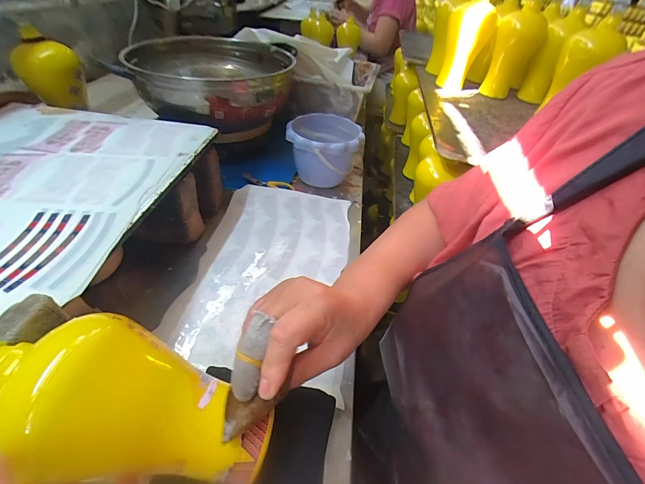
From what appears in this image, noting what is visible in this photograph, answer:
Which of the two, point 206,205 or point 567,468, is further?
point 206,205

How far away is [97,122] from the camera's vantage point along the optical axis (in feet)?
1.62

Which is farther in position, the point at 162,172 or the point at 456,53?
the point at 456,53

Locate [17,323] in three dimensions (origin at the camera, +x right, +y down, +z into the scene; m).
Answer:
(-0.217, 0.058, 0.218)

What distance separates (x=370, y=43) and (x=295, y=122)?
141.6cm

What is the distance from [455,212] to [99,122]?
0.56m

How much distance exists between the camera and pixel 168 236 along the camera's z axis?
0.48 meters

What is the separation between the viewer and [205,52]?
28.49 inches

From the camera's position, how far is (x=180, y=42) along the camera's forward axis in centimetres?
69.0

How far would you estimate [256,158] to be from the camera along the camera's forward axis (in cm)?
71.9

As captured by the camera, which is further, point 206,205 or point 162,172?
point 206,205

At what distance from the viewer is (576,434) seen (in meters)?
0.14

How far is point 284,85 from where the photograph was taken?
617 mm

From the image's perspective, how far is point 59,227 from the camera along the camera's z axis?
326 millimetres

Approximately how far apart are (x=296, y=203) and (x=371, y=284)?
33.7 centimetres

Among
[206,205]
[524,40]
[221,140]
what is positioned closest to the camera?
[206,205]

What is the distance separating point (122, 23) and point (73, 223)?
0.98 meters

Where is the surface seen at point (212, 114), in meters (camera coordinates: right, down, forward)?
(-0.196, -0.228, 0.545)

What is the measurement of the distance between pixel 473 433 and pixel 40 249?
40.6 centimetres

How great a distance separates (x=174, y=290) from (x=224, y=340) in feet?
0.37

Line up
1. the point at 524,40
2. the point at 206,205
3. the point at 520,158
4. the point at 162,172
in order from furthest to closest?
the point at 524,40 > the point at 206,205 > the point at 162,172 > the point at 520,158

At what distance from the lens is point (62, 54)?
53.7 centimetres

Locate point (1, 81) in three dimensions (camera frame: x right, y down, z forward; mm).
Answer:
(-763, -381, 727)
